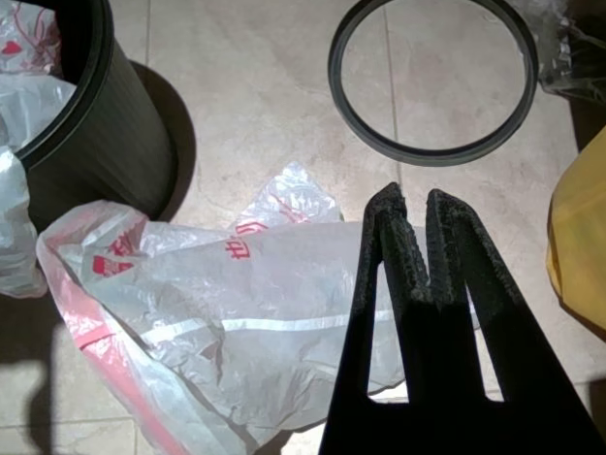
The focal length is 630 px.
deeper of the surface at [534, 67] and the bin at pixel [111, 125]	surface at [534, 67]
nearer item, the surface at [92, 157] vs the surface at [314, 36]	surface at [92, 157]
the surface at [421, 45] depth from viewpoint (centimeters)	77.1
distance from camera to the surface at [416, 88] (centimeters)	75.5
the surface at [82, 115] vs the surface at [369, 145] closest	surface at [82, 115]
